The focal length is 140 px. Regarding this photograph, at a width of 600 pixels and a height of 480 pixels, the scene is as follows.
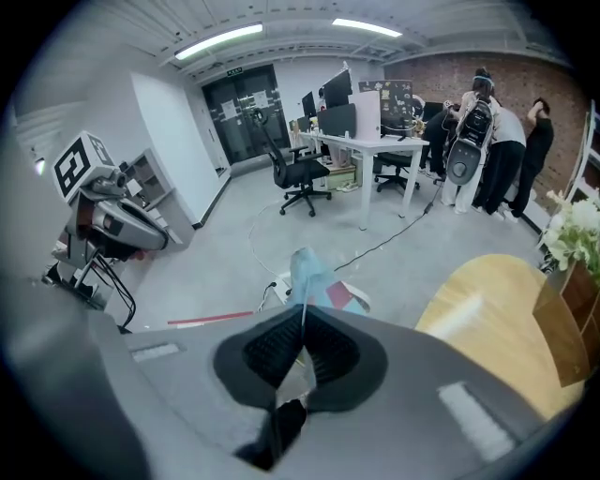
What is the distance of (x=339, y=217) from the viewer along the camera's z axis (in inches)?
57.49

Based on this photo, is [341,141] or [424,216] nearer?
[341,141]

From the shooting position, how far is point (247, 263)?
1.22m

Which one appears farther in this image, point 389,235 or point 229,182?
point 229,182

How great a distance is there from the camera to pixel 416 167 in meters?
0.93

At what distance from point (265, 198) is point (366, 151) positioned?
165.0 cm

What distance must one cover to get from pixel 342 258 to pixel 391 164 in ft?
4.20

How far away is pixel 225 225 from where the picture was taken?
1.77 meters

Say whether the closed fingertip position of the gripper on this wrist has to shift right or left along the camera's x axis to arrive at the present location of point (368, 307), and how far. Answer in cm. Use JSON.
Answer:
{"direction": "right", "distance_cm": 15.4}

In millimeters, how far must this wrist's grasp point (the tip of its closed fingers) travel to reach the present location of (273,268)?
1079

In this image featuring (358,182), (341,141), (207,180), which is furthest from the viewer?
(207,180)

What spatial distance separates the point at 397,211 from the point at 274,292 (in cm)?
147.2

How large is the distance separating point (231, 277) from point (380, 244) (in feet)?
4.33

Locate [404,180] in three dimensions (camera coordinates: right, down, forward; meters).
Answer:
(1.372, -0.755, 1.617)

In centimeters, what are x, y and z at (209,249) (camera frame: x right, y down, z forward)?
(-109.5, 16.4, 146.3)

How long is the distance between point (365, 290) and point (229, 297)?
1.02 metres

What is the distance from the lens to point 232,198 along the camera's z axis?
2.41 meters

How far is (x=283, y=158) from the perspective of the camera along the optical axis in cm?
124.7

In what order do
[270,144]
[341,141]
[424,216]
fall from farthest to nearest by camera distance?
[424,216]
[270,144]
[341,141]

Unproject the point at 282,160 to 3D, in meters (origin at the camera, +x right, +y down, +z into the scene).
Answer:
(-0.201, -0.716, 1.247)

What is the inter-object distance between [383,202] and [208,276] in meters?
2.05

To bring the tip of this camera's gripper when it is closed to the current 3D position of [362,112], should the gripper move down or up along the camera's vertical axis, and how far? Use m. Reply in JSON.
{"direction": "up", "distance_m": 0.852}

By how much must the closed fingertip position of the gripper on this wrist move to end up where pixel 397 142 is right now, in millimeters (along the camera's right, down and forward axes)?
(650, -687, 650)

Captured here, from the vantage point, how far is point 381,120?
0.78 meters

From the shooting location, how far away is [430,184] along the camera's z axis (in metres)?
1.70

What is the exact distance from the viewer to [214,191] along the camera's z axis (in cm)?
245.5

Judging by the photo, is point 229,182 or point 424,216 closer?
point 424,216
